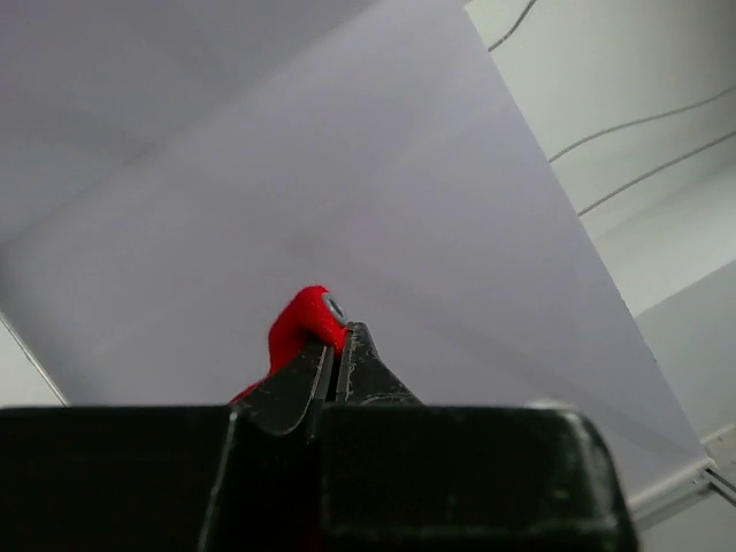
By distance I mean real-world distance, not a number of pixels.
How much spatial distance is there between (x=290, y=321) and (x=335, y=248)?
0.650 m

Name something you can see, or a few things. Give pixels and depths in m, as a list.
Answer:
- pillowcase [301,328]: 0.141 m

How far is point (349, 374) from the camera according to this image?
9.7cm

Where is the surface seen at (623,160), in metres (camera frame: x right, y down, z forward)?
(0.819, -0.371, 1.384)

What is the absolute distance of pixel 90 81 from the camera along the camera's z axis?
2.229 feet

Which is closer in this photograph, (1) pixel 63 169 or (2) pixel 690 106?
(1) pixel 63 169

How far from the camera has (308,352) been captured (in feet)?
0.368

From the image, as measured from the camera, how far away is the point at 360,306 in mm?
808

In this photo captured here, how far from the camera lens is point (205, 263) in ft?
2.632

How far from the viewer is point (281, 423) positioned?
67mm

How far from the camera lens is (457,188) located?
2.540 feet

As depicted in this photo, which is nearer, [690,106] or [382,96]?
[382,96]

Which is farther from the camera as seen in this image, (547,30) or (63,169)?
(547,30)

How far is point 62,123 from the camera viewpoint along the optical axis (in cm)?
70.1

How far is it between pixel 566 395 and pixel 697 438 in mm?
266

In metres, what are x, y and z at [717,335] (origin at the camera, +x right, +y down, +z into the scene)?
(0.705, 0.108, 0.879)

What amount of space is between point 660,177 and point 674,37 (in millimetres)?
419

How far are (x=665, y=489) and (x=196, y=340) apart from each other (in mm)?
918
